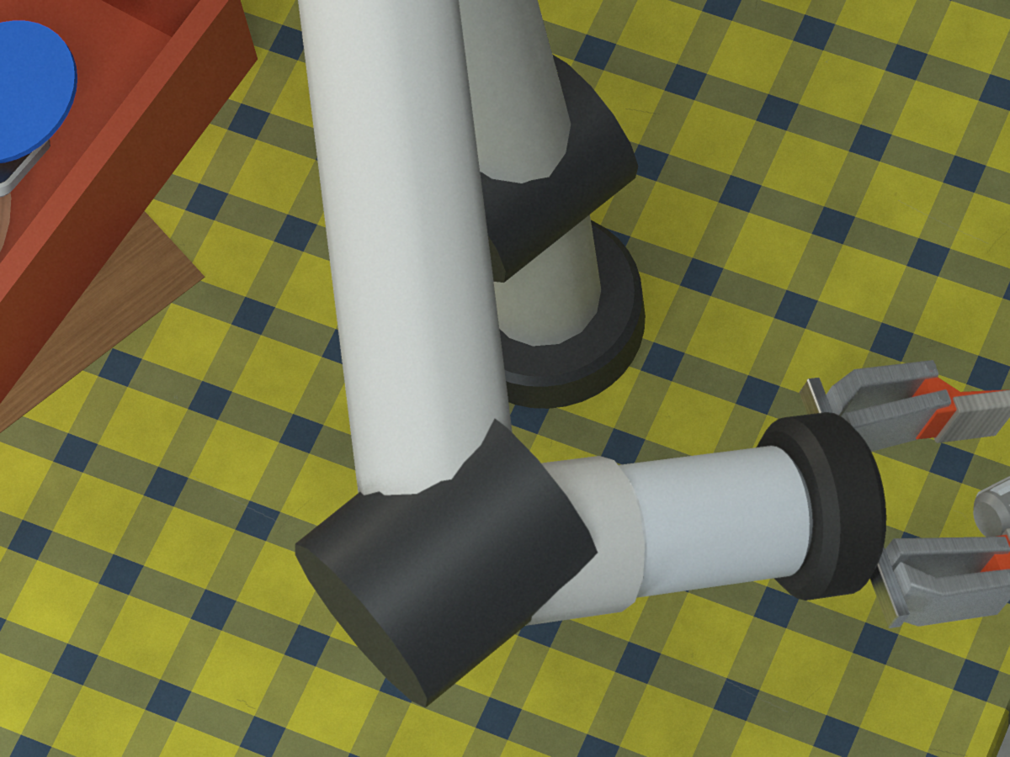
Pixel (23, 204) vs pixel (411, 383): how much deeper into the scene is the first? Pixel (23, 204) is 66 centimeters farther back.
What's the z-distance of pixel (395, 738) from the camera? It's 193 centimeters away.
I want to know how far pixel (395, 738) is from pixel (340, 412). Approximately 19 centimeters.
What distance is pixel (143, 145) from the camera at? Roughly 204 centimeters from the viewpoint.
Looking at this photo, what's the depth of pixel (191, 407)? Somewhere near 202 centimeters.
What is the distance between the camera and pixel (540, 449)? Around 199 centimeters.
